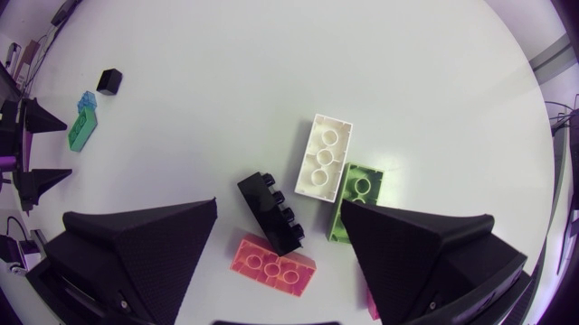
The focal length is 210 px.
Can you tell how far point (148, 40) is from the camera (cm)?

21.5 centimeters

How far from the white brick at pixel (323, 155) is point (194, 189) (cm)?

12.0 centimeters

Report the depth value at the lime brick at pixel (356, 195). Report lengths in cm.

15.1 centimeters

The long black brick at pixel (270, 212) — depth (cm)?

14.1 centimeters

How far back from the lens is the white brick at pixel (323, 155) (cm)?

15.5 centimeters

Find the real distance, not the image one, between the long black brick at pixel (270, 212) and the orange brick at pixel (272, 264). Report lengths in cm.

4.7 centimeters

